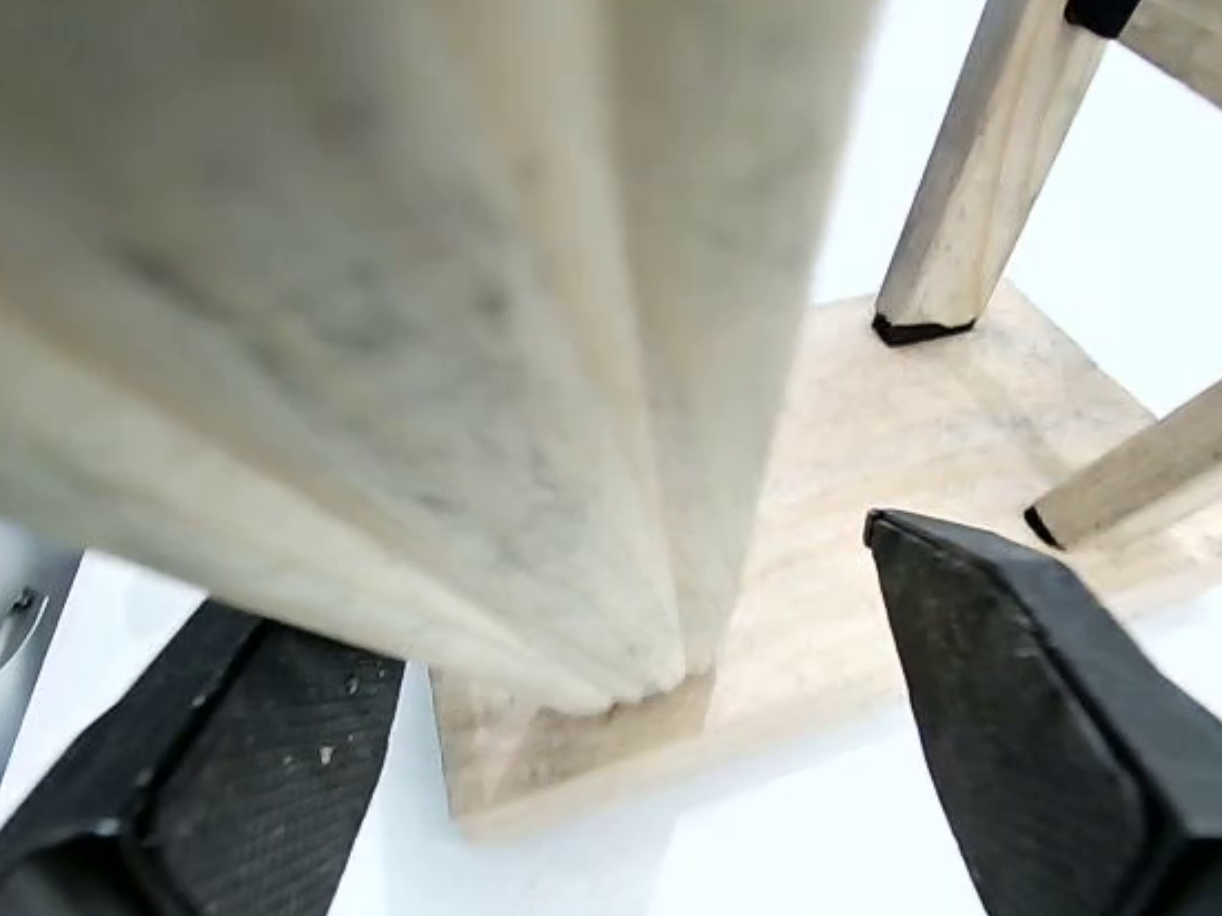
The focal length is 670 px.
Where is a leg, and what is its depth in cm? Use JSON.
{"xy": [1032, 60], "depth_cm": 17.4}
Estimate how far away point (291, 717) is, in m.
0.07
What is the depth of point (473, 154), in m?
0.04
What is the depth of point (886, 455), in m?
0.21
